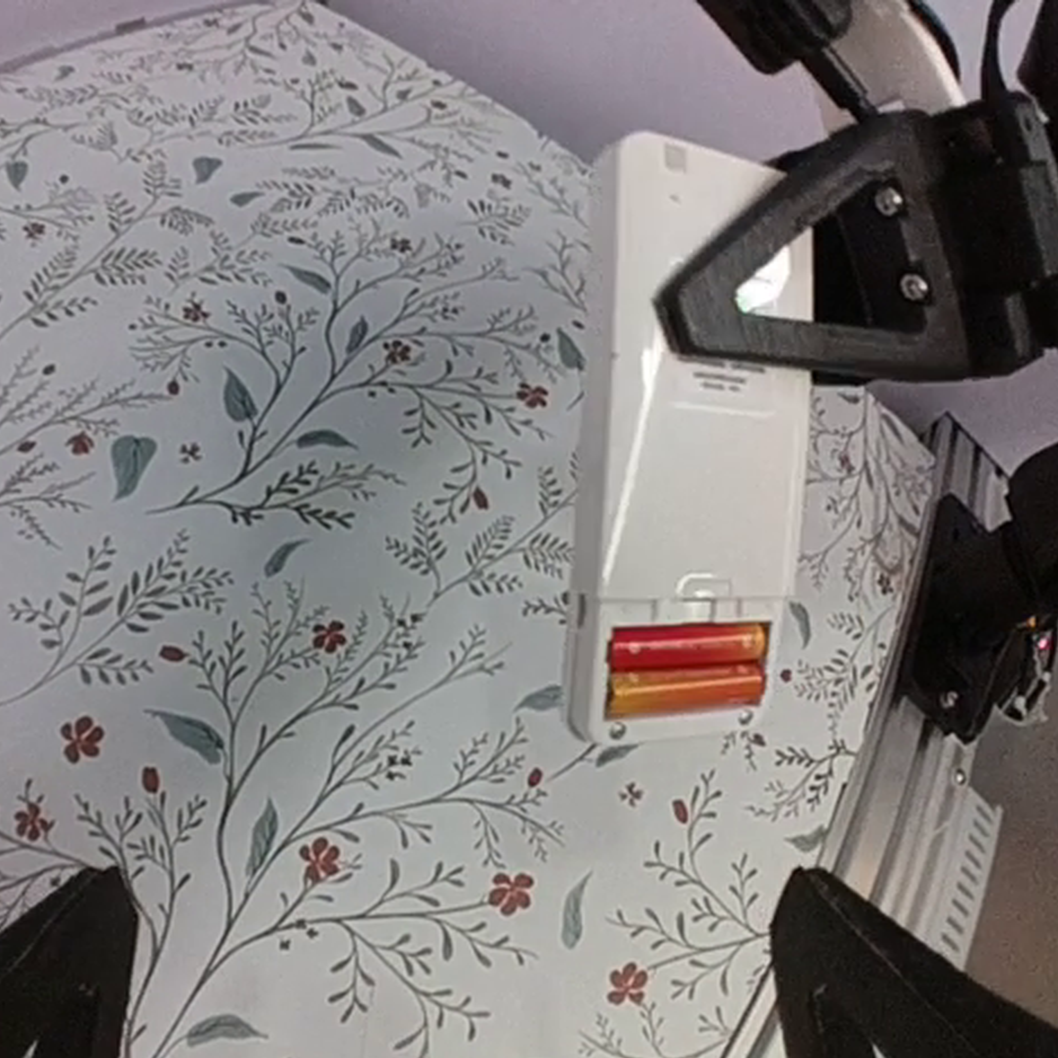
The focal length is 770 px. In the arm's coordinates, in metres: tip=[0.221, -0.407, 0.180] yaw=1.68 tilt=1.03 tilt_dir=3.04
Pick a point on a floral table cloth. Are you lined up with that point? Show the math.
Floral table cloth: pixel (159, 355)
Spot straight below the gripper: (288, 944)
Error right in the image ≈ -0.088 m
Error up in the image ≈ 0.250 m
Image right, in the arm's axes = (cos(yaw), sin(yaw)) = (cos(1.68), sin(1.68)) = (-0.109, 0.994)
Image up, in the arm's axes = (-sin(yaw), cos(yaw)) = (-0.994, -0.109)
Move = error right × image right + error up × image up = -0.088 × (-0.109, 0.994) + 0.250 × (-0.994, -0.109) = (-0.239, -0.115) m
Goal = tip + move = (0.221, -0.407) + (-0.239, -0.115) = (-0.018, -0.522) m
Distance to move = √((-0.239)² + (-0.115)²) = 0.265 m
Lined up (within 0.02 m)? 0.265 ≥ 0.02, so no
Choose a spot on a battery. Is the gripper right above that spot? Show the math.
Battery: pixel (650, 644)
Spot straight below the gripper: (288, 944)
Error right in the image ≈ 0.056 m
Error up in the image ≈ 0.061 m
Image right, in the arm's axes = (cos(yaw), sin(yaw)) = (cos(1.68), sin(1.68)) = (-0.109, 0.994)
Image up, in the arm's axes = (-sin(yaw), cos(yaw)) = (-0.994, -0.109)
Move = error right × image right + error up × image up = 0.056 × (-0.109, 0.994) + 0.061 × (-0.994, -0.109) = (-0.067, 0.049) m
Goal = tip + move = (0.221, -0.407) + (-0.067, 0.049) = (0.154, -0.358) m
Distance to move = √((-0.067)² + 0.049²) = 0.083 m
Lined up (within 0.02 m)? 0.083 ≥ 0.02, so no
